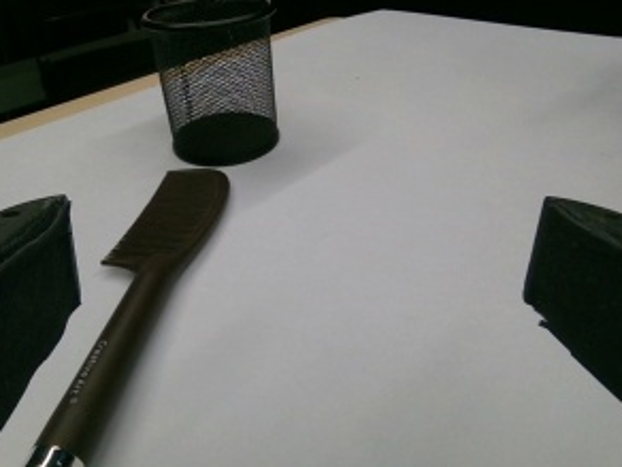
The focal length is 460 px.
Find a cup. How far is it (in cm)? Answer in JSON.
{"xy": [209, 30], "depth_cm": 27.7}
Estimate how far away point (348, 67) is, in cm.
48.7
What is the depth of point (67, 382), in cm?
19.0
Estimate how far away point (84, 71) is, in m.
1.257
